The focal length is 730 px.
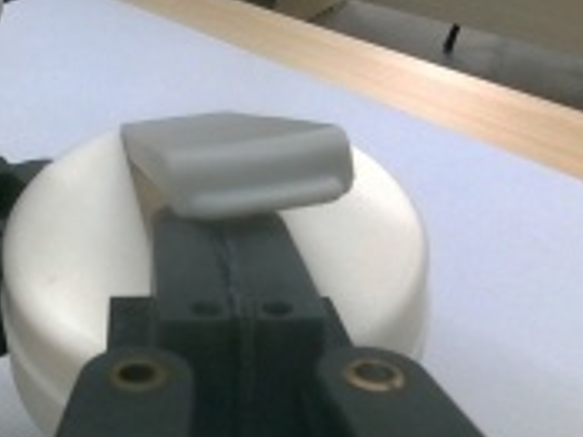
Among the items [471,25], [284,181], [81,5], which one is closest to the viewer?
[284,181]

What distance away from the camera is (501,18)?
147.5cm

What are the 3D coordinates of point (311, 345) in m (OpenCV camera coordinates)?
(0.002, 0.014, 0.080)

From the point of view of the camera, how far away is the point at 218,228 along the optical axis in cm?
9.7

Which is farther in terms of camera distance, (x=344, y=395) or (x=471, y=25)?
(x=471, y=25)

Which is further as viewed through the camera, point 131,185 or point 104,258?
point 131,185

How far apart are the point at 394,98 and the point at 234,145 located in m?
0.374

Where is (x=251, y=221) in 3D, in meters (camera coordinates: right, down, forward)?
(-0.006, 0.000, 0.099)

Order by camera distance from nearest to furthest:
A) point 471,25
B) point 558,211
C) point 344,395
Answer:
point 344,395, point 558,211, point 471,25

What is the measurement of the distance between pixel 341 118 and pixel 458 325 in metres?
0.149

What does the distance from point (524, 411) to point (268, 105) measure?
212 mm

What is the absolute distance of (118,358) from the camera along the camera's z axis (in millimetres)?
69

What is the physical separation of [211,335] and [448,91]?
41.1 cm

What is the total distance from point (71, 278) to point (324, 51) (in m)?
0.426

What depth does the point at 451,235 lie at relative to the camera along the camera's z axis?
12.62 inches

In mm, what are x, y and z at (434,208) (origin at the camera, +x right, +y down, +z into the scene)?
(60, -4, 334)

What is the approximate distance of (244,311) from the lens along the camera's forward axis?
0.259ft

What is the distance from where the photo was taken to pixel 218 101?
0.400 meters

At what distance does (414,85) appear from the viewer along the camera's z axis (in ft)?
1.548

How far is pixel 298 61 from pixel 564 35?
3.544ft

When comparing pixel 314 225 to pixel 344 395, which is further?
pixel 314 225

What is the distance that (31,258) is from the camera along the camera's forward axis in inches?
4.14

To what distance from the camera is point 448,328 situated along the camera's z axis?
278mm
